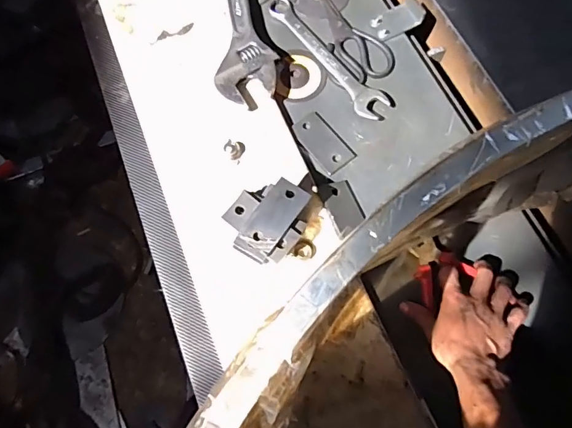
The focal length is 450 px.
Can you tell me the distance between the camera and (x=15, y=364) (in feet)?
4.446

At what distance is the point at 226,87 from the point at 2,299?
1136mm

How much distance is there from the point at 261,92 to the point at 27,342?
1.156 meters

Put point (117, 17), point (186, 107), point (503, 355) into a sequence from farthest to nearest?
point (117, 17) → point (186, 107) → point (503, 355)

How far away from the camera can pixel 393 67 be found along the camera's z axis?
2.367 feet

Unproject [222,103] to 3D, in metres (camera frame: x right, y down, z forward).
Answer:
(-0.098, -0.171, 0.674)

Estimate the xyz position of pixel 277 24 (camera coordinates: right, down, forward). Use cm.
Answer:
(-1.5, -32.6, 74.2)

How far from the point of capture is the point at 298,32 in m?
0.735

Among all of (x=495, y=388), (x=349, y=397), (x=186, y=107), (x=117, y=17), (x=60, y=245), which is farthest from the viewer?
(x=60, y=245)

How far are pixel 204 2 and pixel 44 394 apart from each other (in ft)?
3.991

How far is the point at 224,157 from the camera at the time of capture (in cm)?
65.9

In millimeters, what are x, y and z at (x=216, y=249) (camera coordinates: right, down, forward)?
(-95, 46, 615)

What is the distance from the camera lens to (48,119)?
149.7 cm

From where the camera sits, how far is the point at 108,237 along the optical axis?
1.453 metres

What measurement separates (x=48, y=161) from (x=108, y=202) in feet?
0.887

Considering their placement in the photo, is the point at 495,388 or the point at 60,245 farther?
the point at 60,245

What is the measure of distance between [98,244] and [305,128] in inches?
39.82

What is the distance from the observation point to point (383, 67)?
0.722 metres

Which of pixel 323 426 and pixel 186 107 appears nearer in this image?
pixel 323 426

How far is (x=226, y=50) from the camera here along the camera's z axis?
0.702 metres

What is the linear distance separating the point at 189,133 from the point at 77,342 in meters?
1.009

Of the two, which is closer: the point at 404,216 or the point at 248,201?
the point at 404,216

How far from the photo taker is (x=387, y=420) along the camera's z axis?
1.876ft
